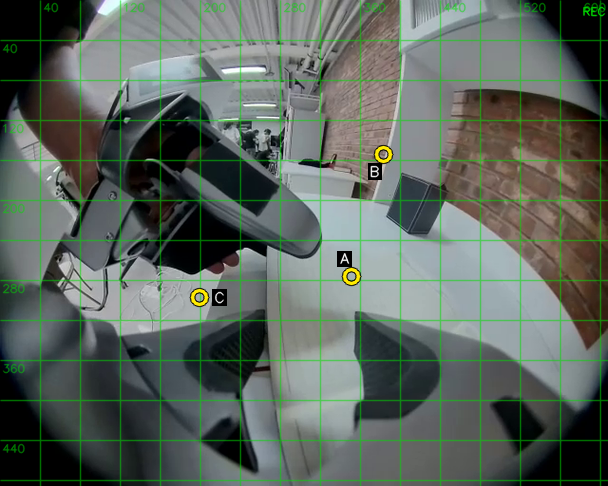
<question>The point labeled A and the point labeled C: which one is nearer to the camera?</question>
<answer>The point labeled A</answer>
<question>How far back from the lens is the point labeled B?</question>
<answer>30.9in</answer>
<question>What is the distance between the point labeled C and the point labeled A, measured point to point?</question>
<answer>42.8in</answer>
